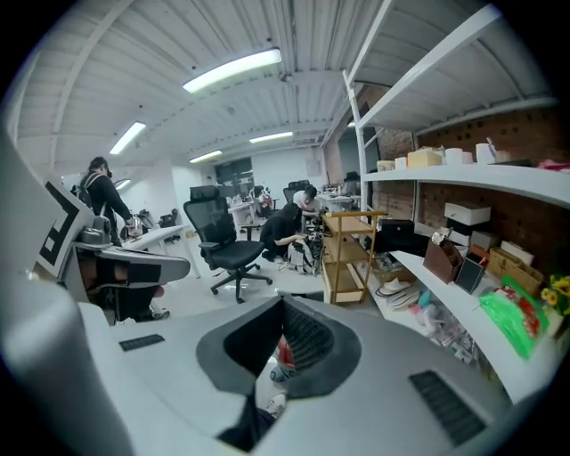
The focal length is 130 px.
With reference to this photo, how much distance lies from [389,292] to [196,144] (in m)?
5.165

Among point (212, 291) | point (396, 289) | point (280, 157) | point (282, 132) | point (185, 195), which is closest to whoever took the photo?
point (396, 289)

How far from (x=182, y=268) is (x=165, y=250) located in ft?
6.879

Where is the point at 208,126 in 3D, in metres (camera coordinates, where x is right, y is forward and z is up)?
(-1.812, 2.500, 2.521)

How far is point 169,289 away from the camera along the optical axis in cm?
135.1

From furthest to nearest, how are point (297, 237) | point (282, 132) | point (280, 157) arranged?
1. point (280, 157)
2. point (282, 132)
3. point (297, 237)

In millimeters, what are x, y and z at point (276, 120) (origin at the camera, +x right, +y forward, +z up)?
(-201, 2936, 2909)

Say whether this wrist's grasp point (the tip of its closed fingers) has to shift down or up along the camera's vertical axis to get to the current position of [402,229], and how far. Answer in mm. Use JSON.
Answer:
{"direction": "up", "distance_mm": 69}

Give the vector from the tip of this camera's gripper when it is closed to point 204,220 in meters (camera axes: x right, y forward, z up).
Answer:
(-0.787, 1.116, 0.164)

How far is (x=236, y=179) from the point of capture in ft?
15.995

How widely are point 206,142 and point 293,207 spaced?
376.7 cm

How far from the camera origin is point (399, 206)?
125.9 centimetres

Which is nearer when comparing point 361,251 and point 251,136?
point 361,251

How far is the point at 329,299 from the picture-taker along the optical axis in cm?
107.4

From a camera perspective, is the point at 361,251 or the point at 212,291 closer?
the point at 361,251

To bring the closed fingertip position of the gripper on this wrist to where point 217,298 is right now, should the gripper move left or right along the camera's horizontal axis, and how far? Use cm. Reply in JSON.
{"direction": "left", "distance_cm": 67.8}

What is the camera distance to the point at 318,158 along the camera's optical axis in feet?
14.479

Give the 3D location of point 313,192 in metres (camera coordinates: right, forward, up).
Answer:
(0.420, 1.836, 0.548)

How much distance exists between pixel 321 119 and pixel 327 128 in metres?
0.306

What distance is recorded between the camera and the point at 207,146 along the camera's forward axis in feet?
11.574

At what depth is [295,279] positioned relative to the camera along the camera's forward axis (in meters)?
1.432

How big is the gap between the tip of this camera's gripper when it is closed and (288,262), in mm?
1547

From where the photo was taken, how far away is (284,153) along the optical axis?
4470 millimetres

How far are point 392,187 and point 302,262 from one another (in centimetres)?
142.4

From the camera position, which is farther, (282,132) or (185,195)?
(185,195)

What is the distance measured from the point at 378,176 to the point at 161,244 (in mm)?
2476

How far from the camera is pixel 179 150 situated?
3.142 m
